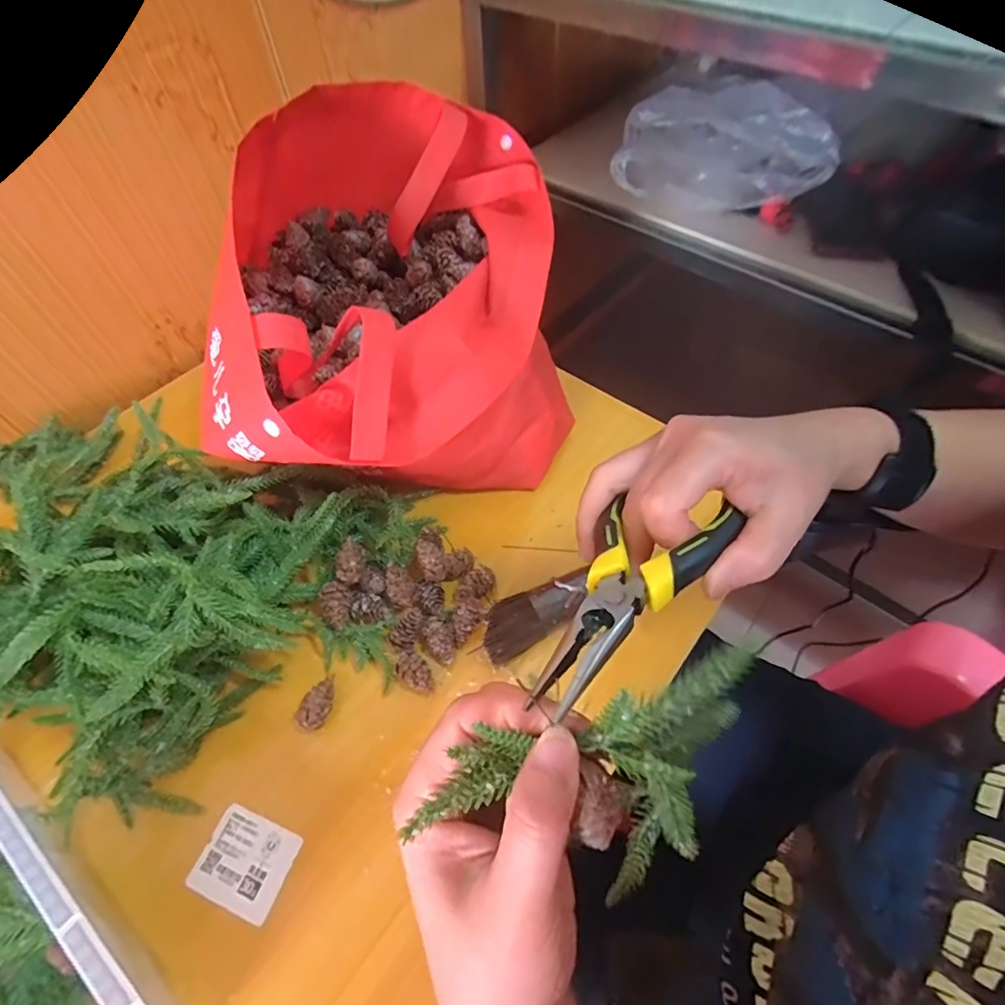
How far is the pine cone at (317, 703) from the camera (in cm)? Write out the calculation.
Opposite edges: (332, 676), (302, 729)
Actual size parallel to the image plane ≈ 4.4 cm
Size in pixels = √((332 − 302)² + (729 − 676)²) = 61 px
Focal length ≈ 520 px
Depth = focal length × actual size ÷ size in pixels = 520 × 4.4 ÷ 61 = 37.5 cm
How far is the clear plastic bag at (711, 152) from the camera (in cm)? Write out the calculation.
Opposite edges: (611, 159), (839, 159)
Actual size parallel to the image plane ≈ 25.3 cm
Size in pixels = 839 − 611 = 228 px
Depth = focal length × actual size ÷ size in pixels = 520 × 25.3 ÷ 228 = 57.7 cm
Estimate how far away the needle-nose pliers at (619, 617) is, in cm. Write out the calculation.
Opposite edges: (727, 500), (527, 709)
Actual size parallel to the image plane ≈ 11.7 cm
Size in pixels = √((727 − 527)² + (709 − 500)²) = 289 px
Depth = focal length × actual size ÷ size in pixels = 520 × 11.7 ÷ 289 = 21.1 cm
